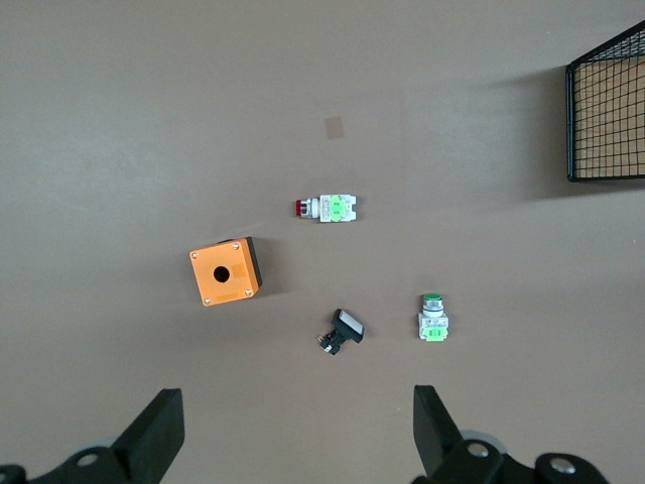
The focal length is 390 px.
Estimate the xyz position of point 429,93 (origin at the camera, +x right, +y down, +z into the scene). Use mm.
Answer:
(143, -209, 532)

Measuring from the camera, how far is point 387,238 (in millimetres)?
564

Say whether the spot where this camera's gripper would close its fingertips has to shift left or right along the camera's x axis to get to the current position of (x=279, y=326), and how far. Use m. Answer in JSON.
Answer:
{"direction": "left", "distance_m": 0.059}

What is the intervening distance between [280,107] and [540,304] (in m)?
0.469

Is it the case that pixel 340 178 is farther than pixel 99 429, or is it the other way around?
pixel 99 429

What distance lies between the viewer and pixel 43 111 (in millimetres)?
557

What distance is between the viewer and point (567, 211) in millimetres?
547

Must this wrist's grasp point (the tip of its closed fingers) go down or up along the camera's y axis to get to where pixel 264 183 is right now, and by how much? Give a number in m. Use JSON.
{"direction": "up", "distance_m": 0.153}

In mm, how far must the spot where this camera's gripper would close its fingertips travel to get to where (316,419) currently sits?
493

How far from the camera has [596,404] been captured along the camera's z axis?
0.587 metres

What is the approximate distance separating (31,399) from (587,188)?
0.905 m

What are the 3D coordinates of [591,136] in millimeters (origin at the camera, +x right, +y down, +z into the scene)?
(360, -149, 525)

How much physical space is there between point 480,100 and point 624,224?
0.270 meters

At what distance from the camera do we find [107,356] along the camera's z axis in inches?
23.97

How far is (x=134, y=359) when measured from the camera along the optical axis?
0.608m

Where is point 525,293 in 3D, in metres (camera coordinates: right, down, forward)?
(0.292, 0.069, 0.567)

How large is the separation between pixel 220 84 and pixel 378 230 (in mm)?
302

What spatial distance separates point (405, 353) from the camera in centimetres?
58.8

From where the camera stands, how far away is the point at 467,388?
0.592 meters

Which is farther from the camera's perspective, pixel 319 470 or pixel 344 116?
pixel 319 470

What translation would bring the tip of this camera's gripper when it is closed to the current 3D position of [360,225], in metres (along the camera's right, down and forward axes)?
(0.060, -0.093, 0.399)

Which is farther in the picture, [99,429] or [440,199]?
[99,429]

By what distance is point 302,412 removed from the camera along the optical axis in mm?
610

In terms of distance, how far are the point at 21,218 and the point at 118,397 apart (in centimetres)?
31.3

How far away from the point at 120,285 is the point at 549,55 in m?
0.693
